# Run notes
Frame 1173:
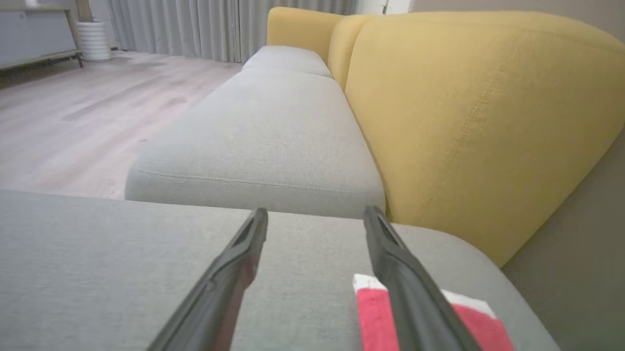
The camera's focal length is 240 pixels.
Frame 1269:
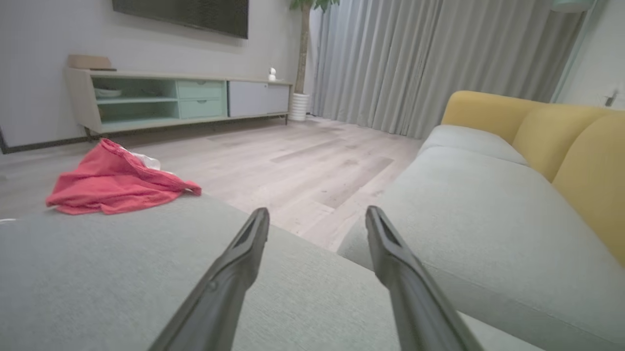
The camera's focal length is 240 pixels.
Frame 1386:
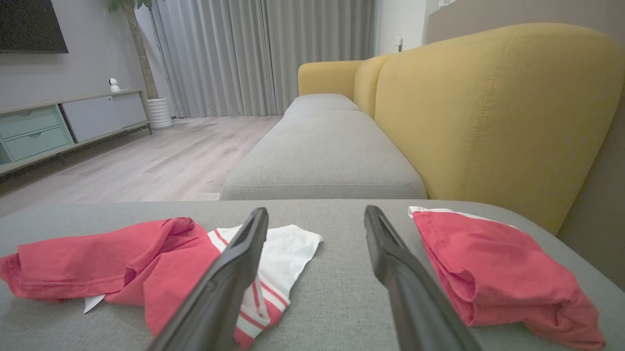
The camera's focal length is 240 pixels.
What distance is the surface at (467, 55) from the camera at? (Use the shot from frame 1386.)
53.1 cm
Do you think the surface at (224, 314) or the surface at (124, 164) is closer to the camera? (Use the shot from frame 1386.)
The surface at (224, 314)
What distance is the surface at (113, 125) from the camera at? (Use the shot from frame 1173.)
131.5 cm
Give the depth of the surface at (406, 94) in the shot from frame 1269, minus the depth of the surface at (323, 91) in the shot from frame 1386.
52.5 cm
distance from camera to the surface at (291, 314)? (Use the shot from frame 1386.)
23.5 cm
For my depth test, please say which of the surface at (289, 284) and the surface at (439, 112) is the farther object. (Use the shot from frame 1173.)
The surface at (439, 112)
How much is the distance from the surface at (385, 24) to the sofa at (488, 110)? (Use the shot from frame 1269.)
186.9 cm
